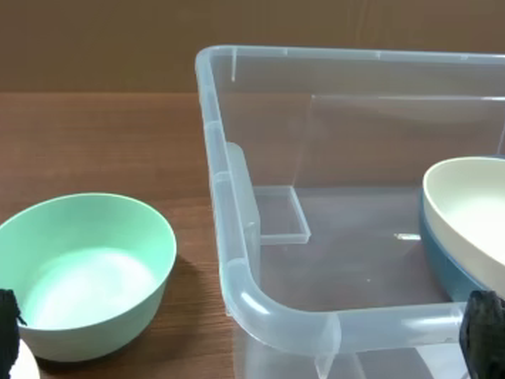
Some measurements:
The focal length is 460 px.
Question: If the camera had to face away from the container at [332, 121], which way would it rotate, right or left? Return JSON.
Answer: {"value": "left"}

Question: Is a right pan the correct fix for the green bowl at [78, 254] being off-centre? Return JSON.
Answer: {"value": "no"}

